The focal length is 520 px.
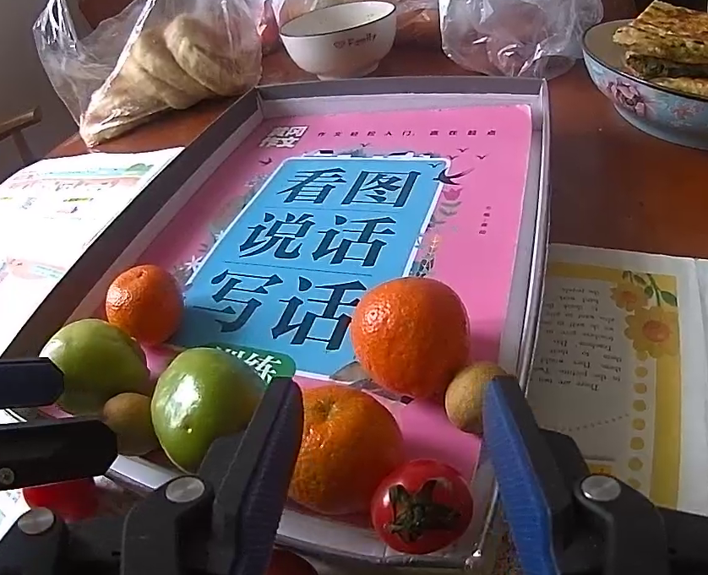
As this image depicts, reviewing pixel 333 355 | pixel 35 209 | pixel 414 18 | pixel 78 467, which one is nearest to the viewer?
pixel 78 467

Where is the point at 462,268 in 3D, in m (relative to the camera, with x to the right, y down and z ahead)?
(0.050, -0.009, 0.236)

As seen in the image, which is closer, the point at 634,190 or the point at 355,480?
the point at 355,480

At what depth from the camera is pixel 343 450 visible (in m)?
0.143

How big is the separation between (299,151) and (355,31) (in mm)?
145

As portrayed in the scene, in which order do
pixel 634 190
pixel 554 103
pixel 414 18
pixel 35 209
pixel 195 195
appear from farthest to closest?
pixel 414 18, pixel 35 209, pixel 554 103, pixel 195 195, pixel 634 190

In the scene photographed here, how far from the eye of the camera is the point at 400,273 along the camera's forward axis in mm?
241

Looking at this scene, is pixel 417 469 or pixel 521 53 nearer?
pixel 417 469

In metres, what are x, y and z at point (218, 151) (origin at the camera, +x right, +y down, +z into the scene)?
(-0.099, -0.096, 0.357)

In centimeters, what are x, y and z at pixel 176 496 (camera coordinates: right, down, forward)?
(-3.0, 3.4, 7.7)

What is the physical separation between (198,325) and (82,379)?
69mm

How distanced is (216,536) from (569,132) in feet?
1.116

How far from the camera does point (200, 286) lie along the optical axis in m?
0.264

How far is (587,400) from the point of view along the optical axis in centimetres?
18.3

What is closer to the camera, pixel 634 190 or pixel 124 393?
pixel 124 393

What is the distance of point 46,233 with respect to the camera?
14.69 inches

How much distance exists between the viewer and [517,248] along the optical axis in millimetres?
237

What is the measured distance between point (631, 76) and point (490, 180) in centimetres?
12.0

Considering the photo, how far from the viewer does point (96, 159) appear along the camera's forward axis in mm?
462

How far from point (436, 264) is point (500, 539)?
0.424 ft

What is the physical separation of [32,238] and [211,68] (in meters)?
0.233

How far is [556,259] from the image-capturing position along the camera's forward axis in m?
0.241

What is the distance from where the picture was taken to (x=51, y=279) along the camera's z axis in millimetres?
321
